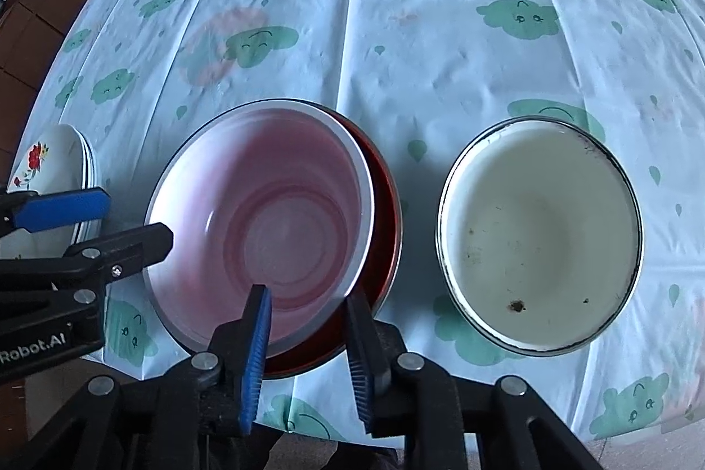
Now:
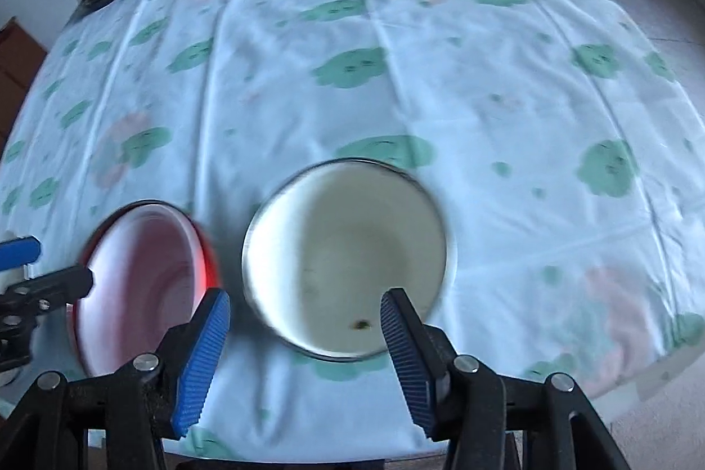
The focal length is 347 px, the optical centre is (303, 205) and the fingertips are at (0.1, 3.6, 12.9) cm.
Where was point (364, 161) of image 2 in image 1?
[574, 128]
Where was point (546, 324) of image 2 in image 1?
[660, 341]
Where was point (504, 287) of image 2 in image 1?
[641, 296]
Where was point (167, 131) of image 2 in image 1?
[293, 32]
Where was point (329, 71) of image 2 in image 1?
[498, 14]
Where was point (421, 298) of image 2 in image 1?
[598, 294]
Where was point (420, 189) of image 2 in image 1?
[622, 177]
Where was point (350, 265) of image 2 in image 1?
[518, 238]
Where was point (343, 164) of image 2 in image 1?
[550, 125]
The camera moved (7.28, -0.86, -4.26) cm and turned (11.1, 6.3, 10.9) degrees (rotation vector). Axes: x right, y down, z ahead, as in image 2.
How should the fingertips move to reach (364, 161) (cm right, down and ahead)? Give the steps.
In image 1: (574, 128)
Lens distortion: too large to triangulate
Depth by eye ~ 18.4 cm
Right of the camera = (x - centre x) * depth / focal length = (364 - 303) * 18.4 / 347 = 3.2 cm
Down from the camera = (y - centre y) * depth / focal length = (161 - 205) * 18.4 / 347 = -2.3 cm
From the fingertips = (right, down, depth) - fingertips = (3.2, -2.3, 18.4) - (0.1, 3.6, 12.9) = (3.1, -5.9, 5.5) cm
Between the fingers? no
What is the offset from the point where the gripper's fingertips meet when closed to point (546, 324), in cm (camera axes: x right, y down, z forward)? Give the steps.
In image 1: (660, 341)
Lens distortion: too large to triangulate
Depth by eye ~ 16.0 cm
Right of the camera ~ 14.5 cm
Down from the camera ~ 7.1 cm
From the fingertips = (right, down, depth) - fingertips = (14.5, 7.1, 16.0) - (0.1, 3.6, 12.9) = (14.4, 3.5, 3.1) cm
Between the fingers? no
